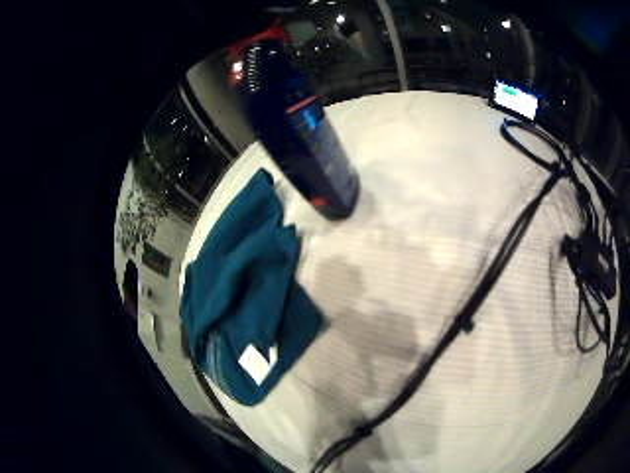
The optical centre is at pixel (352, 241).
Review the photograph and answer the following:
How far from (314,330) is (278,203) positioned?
0.599 ft

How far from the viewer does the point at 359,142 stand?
21.6cm

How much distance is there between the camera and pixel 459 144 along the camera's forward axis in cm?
14.8

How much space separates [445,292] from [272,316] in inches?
6.75

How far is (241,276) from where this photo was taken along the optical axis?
168 mm

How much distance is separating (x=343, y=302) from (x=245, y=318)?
14.0cm

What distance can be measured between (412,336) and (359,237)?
102 millimetres

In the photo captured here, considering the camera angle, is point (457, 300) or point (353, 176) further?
point (353, 176)

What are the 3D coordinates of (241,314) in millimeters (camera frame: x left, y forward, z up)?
(149, 156, -98)

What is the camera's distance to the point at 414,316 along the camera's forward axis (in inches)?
4.12

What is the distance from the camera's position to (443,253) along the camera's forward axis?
0.378ft

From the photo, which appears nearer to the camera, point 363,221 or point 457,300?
point 457,300

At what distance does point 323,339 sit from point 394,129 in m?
0.307

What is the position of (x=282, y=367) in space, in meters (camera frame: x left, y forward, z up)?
(0.074, 0.116, -0.134)

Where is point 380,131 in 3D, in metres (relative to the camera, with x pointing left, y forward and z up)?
(-0.049, 0.213, 0.189)

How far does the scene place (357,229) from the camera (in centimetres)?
15.6

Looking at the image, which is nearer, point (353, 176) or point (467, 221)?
point (467, 221)

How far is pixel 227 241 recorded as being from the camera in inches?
7.80

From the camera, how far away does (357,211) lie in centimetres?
16.6

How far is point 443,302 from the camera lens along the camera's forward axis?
10.0 centimetres

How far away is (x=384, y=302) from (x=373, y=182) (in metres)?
0.134
